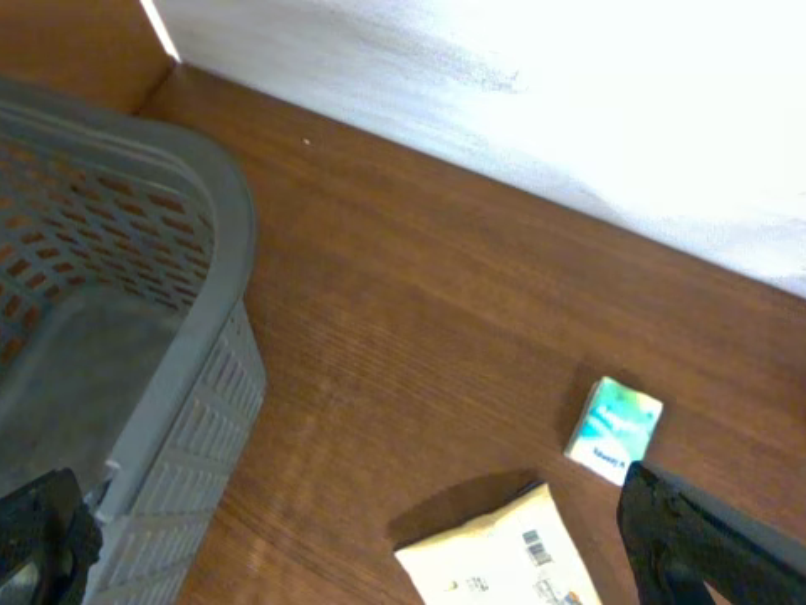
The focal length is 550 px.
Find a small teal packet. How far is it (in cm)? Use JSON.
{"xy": [620, 414], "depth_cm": 45.7}
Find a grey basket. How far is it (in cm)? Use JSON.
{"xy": [36, 219], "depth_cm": 43.1}
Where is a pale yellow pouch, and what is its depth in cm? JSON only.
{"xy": [506, 560], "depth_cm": 42.0}
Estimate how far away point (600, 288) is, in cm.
53.0
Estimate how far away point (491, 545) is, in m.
0.426
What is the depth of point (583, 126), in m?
0.469
